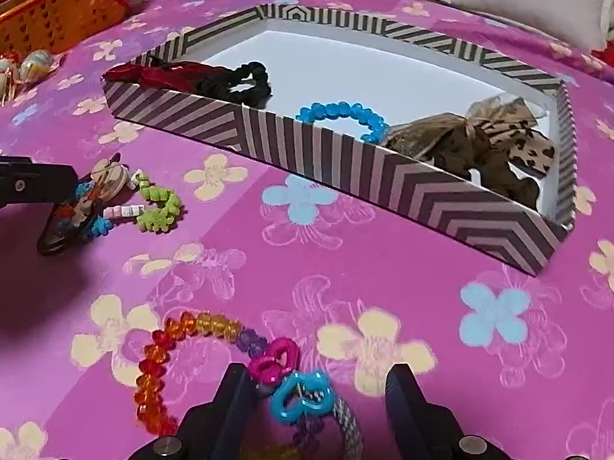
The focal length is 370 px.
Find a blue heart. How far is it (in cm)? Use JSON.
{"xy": [313, 384], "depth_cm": 12.7}
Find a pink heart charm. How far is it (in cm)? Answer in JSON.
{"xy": [283, 356], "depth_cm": 14.0}
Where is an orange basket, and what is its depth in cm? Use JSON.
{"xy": [64, 15], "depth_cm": 38.1}
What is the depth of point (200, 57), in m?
0.31
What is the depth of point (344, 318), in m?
0.15
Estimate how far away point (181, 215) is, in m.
0.19
